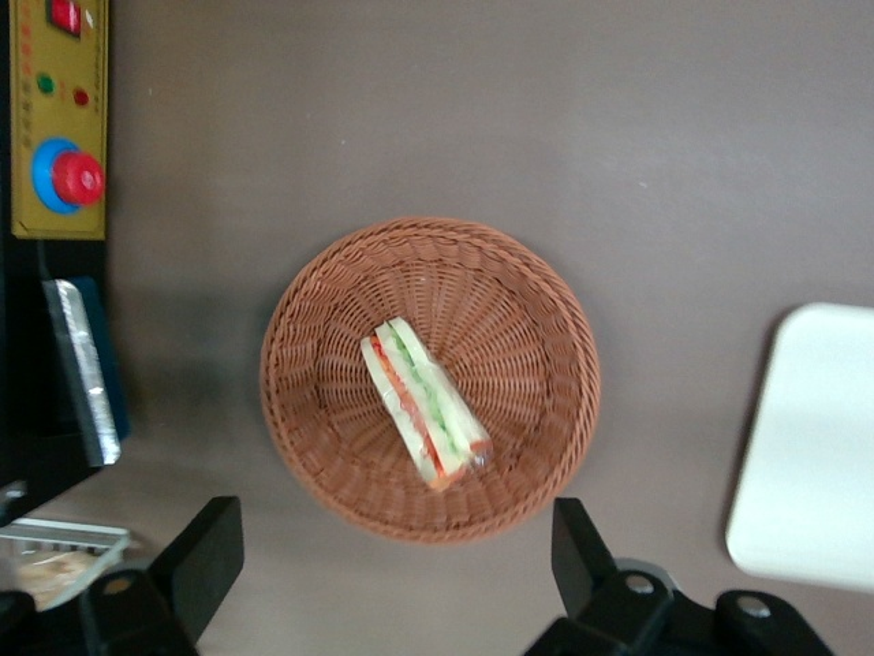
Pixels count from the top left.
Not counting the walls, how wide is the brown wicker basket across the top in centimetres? 27 cm.
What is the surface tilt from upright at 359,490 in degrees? 34 deg.
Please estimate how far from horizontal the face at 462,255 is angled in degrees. 59 deg.
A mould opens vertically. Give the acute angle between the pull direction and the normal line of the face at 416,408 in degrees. 43 deg.
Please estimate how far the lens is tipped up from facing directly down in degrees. 12 deg.
